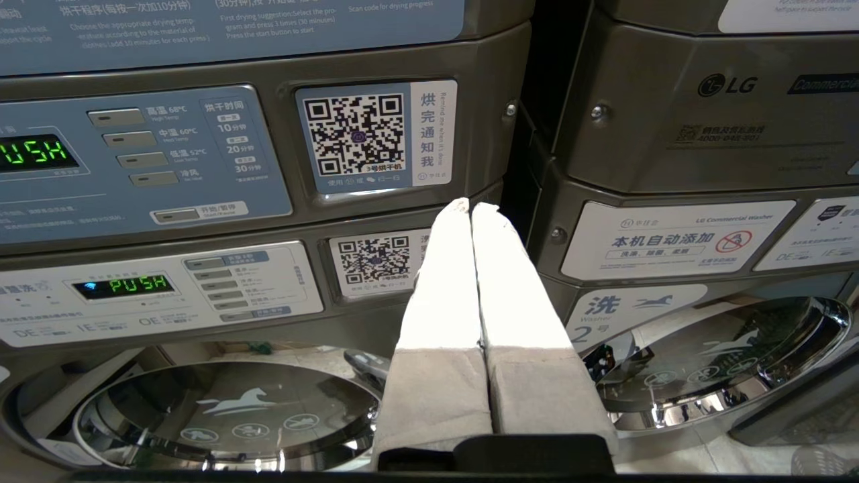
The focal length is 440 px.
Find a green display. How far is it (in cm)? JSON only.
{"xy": [37, 151], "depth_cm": 26.0}
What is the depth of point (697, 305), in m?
0.554
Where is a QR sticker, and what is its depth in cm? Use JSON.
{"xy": [356, 123], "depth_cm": 28.5}
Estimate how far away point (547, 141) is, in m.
0.390
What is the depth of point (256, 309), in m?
0.412
